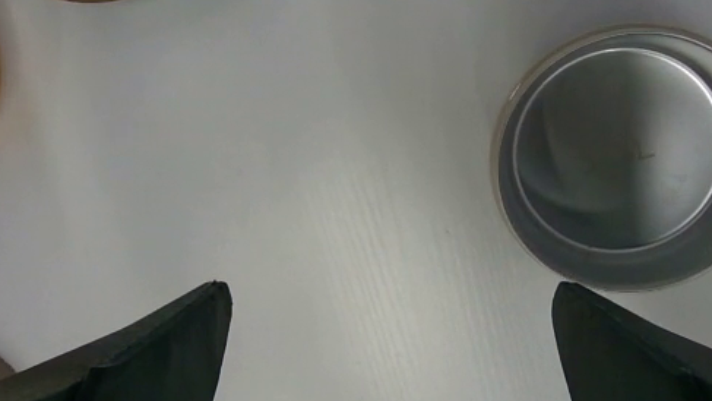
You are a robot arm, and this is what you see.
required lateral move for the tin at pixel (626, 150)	Right
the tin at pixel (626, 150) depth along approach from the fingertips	12.5 cm
